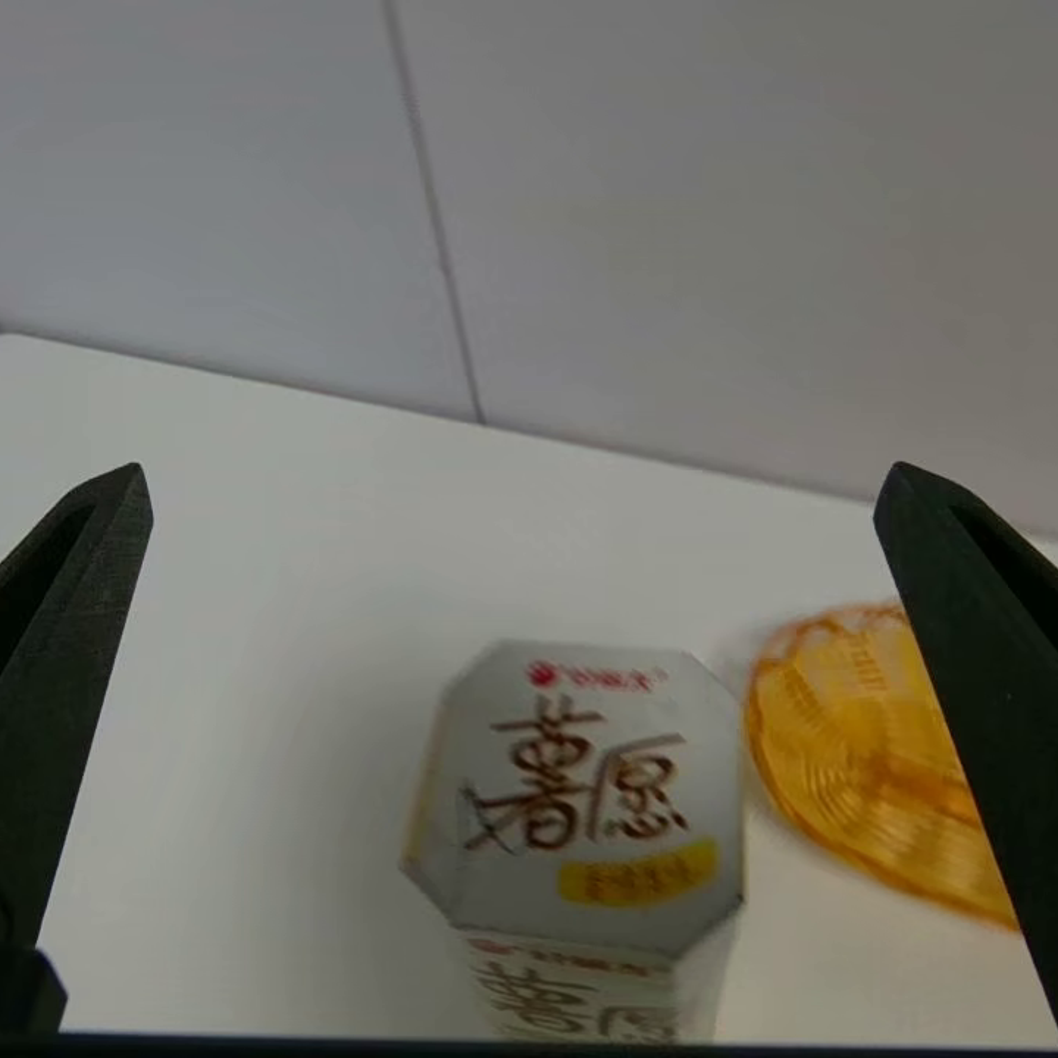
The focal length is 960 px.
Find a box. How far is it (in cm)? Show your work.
Pixel: (573, 825)
Endpoints: (407, 832), (741, 856)
Apparent size = sqrt((741 - 407)**2 + (856 - 832)**2) = 335 px
True size ~ 6.0 cm
Depth = focal length * true size / apparent size = 960 * 6.0 / 335 = 17.2 cm
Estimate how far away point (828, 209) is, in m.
0.352
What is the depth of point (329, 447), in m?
0.555
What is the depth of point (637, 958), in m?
0.157
